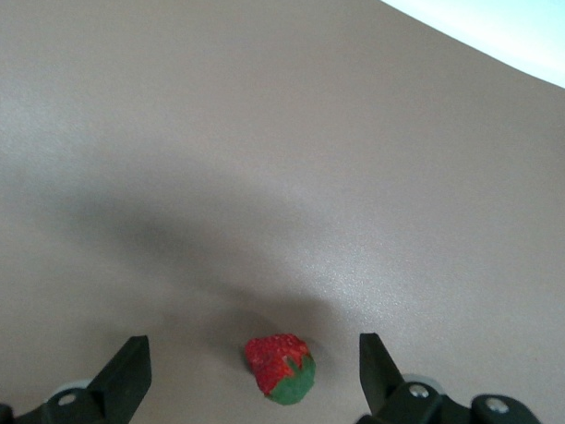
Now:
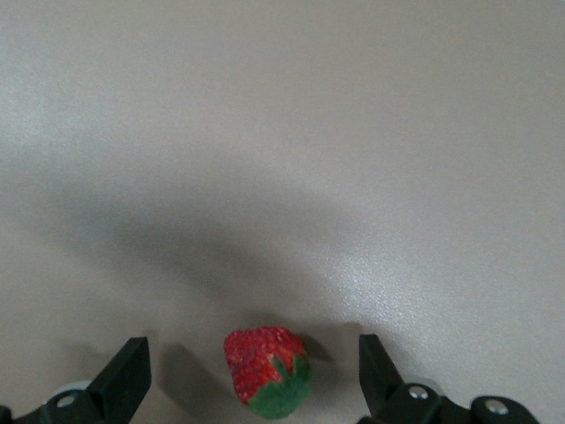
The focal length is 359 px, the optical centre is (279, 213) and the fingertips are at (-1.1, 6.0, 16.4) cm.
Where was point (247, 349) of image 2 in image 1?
[266, 353]
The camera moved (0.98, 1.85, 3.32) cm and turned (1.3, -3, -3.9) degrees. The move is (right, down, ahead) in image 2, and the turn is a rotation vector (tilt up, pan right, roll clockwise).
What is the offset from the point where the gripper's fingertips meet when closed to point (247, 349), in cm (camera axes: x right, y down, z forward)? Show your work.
In image 1: (266, 353)
Lens distortion: small
Corrected for the turn = (266, 353) rotated by (-1.3, 3, 3.9) degrees = (275, 362)
Disparity in x = 275 - 247 = 28 px
Pixels from centre = 275 - 279 = -4 px
Depth = (focal length * move right - pixels from centre * move ahead) / disparity = (359 * 0.98 - (-4) * 3.32) / 28 = (351.82 - (-13.28)) / 28 = 365.1 / 28 = 13.0 cm
Right of the camera = (x - centre x) * depth / focal length = (247 - 279) * 13.0 / 359 = -1.2 cm
Down from the camera = (y - centre y) * depth / focal length = (349 - 213) * 13.0 / 359 = 4.9 cm
From the fingertips = (right, down, depth) - fingertips = (-1.2, 4.9, 13.0) - (-1.1, 6.0, 16.4) = (-0.1, -1.1, -3.4) cm
Between the fingers? maybe
